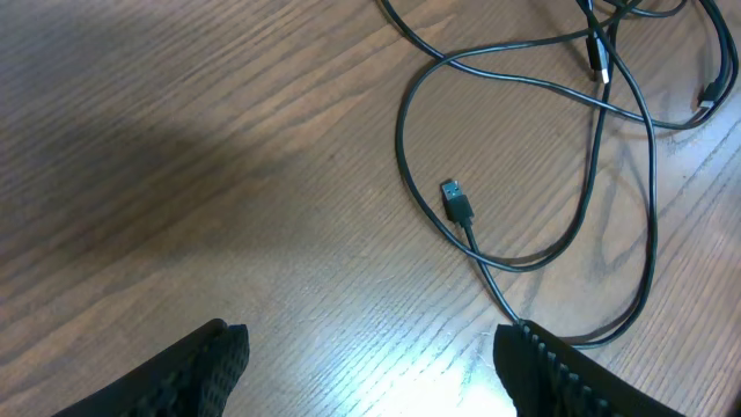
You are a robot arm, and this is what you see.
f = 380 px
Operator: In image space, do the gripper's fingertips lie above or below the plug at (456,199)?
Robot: below
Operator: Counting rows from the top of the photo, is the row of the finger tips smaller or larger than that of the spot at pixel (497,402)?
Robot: smaller
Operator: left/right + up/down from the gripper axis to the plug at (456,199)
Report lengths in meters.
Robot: right 0.060 m, down 0.041 m
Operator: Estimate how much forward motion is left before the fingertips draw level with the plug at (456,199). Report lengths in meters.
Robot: 0.175 m
